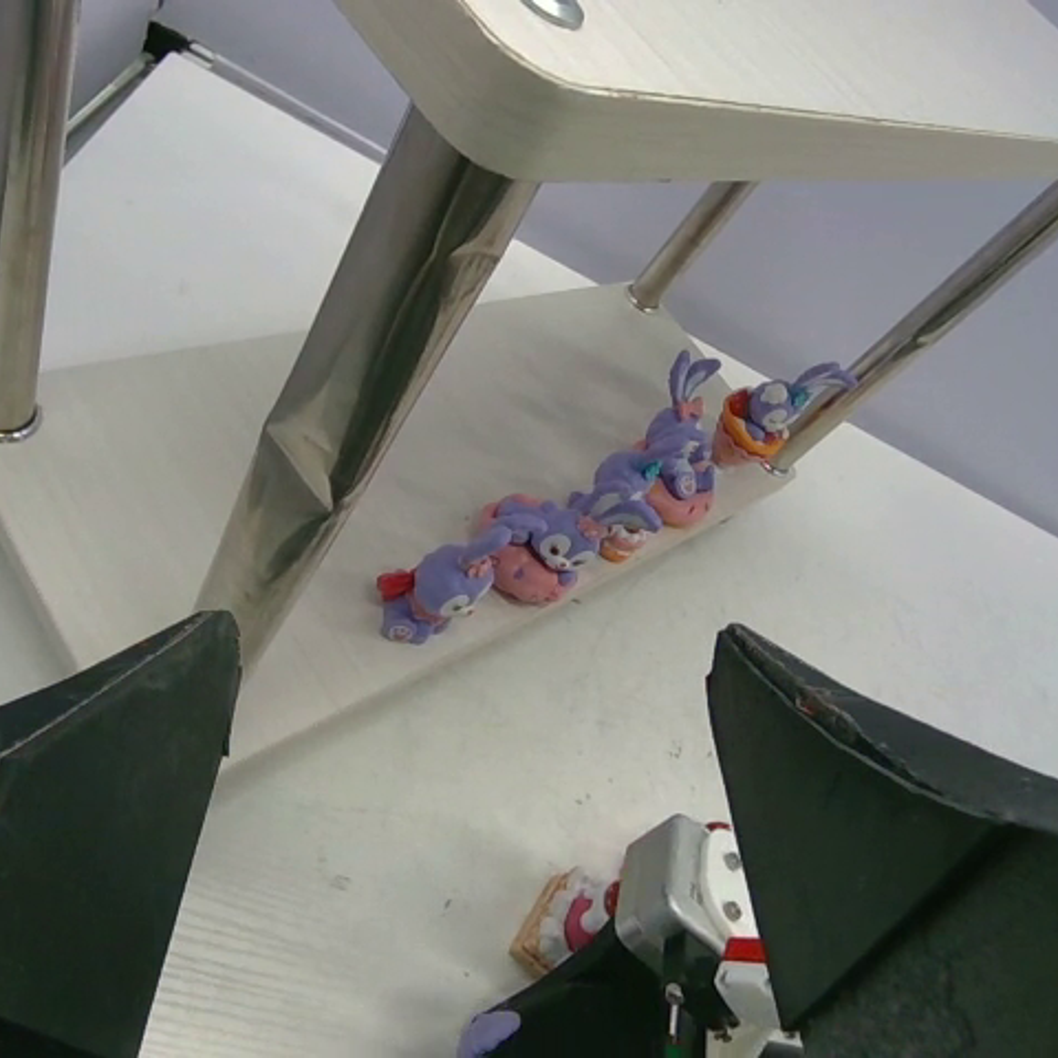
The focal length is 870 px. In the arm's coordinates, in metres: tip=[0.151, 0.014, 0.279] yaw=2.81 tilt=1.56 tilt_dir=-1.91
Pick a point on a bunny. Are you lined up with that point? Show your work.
Bunny: pixel (424, 596)
Where the gripper would land if lowered vertically: (173, 958)
Error right in the image: about 0.055 m
Error up in the image: about 0.130 m
Image right, in the arm's axes = (cos(yaw), sin(yaw)) = (cos(2.81), sin(2.81)) = (-0.946, 0.326)
Image up, in the arm's axes = (-sin(yaw), cos(yaw)) = (-0.326, -0.946)
Move = error right * image right + error up * image up = 0.055 * (-0.946, 0.326) + 0.130 * (-0.326, -0.946) = (-0.094, -0.105) m
Goal = tip + move = (0.151, 0.014) + (-0.094, -0.105) = (0.057, -0.091) m
Distance to move = sqrt((-0.094)^2 + (-0.105)^2) = 0.141 m
Lined up (within 0.02 m)? 0.141 >= 0.02, so no
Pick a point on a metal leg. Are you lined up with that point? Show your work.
Metal leg: pixel (439, 221)
Where the gripper would land if lowered vertically: (173, 958)
Error right in the image: about -0.027 m (as if seen from straight overhead; perspective puts the point's pixel right of the landing spot)
Error up in the image: about 0.049 m
Image right, in the arm's axes = (cos(yaw), sin(yaw)) = (cos(2.81), sin(2.81)) = (-0.946, 0.326)
Image up, in the arm's axes = (-sin(yaw), cos(yaw)) = (-0.326, -0.946)
Move = error right * image right + error up * image up = -0.027 * (-0.946, 0.326) + 0.049 * (-0.326, -0.946) = (0.010, -0.055) m
Goal = tip + move = (0.151, 0.014) + (0.010, -0.055) = (0.161, -0.041) m
Distance to move = sqrt(0.010^2 + (-0.055)^2) = 0.056 m
Lined up (within 0.02 m)? 0.056 >= 0.02, so no
